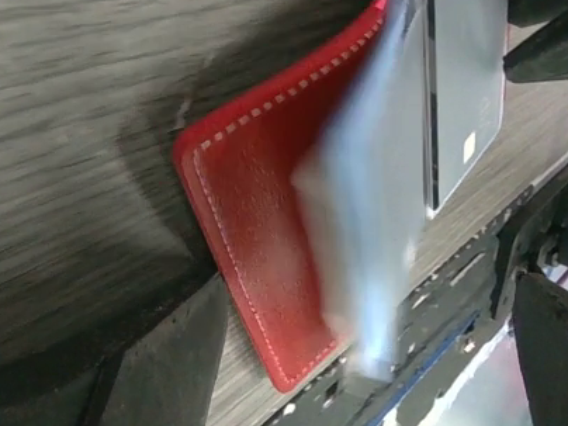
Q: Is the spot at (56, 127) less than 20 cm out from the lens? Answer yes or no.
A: yes
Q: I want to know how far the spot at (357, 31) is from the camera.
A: 14.5 cm
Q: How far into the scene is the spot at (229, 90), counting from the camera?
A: 13.5 cm
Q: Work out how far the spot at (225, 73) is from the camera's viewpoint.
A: 13.2 cm
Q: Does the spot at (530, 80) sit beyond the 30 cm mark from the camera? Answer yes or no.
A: no
